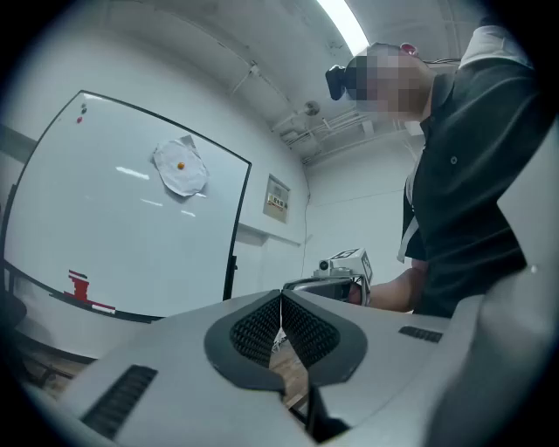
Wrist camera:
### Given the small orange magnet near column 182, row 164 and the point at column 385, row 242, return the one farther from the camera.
point at column 385, row 242

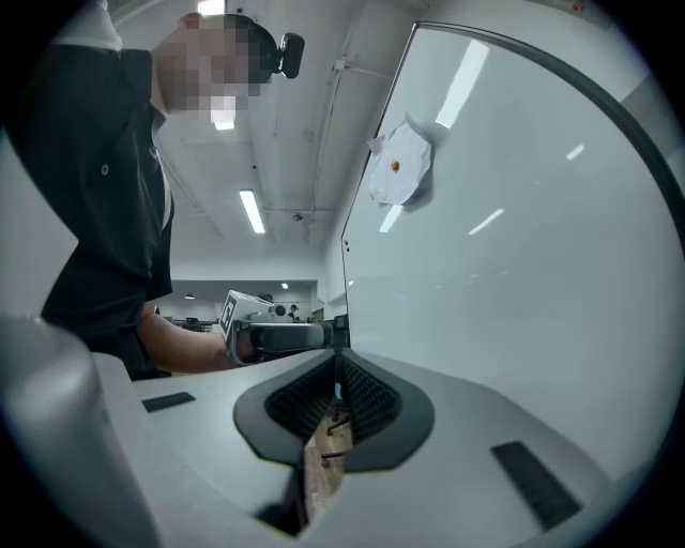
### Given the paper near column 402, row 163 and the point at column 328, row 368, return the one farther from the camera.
paper near column 402, row 163

